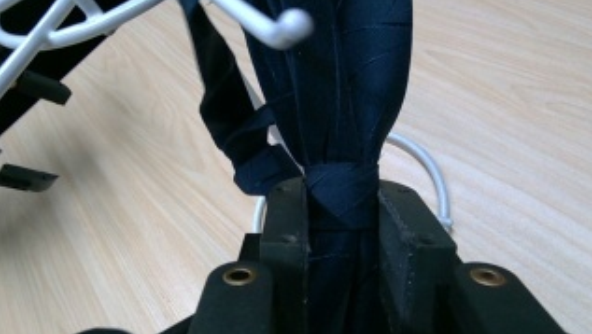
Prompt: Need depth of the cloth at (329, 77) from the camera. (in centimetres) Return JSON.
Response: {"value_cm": 9.0}

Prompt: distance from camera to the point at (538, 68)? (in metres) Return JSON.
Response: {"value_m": 0.275}

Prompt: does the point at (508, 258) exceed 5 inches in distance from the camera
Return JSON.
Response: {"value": true}

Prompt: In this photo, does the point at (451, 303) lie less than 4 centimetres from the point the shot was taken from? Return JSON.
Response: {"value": false}

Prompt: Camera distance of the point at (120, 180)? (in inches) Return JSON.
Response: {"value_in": 15.1}

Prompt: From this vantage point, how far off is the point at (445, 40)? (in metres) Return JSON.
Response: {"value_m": 0.316}

